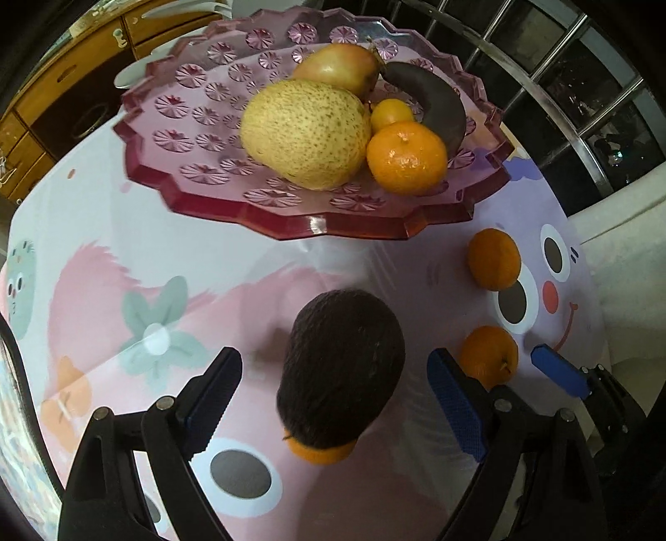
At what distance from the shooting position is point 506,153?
0.399ft

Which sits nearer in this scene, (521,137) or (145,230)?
(145,230)

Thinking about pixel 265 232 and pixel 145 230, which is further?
pixel 145 230

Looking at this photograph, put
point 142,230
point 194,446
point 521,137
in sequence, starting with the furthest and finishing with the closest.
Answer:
point 521,137 > point 142,230 > point 194,446

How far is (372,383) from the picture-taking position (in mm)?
89

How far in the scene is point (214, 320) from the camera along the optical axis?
14.3 cm

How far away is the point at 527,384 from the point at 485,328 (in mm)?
95

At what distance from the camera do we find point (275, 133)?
3.97 inches

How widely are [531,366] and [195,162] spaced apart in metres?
0.296

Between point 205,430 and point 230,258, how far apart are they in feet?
0.350

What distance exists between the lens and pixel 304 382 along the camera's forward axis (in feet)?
0.280

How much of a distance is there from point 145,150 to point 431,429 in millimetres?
244

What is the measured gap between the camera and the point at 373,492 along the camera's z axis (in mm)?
130

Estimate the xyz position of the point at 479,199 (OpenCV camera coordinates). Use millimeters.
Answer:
(74, -41, 109)

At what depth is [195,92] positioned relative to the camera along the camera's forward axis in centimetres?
14.0

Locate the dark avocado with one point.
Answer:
(341, 366)

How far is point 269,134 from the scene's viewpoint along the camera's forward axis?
0.102 metres

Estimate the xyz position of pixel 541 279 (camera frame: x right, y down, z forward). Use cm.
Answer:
(20.5, -0.2, 18.8)
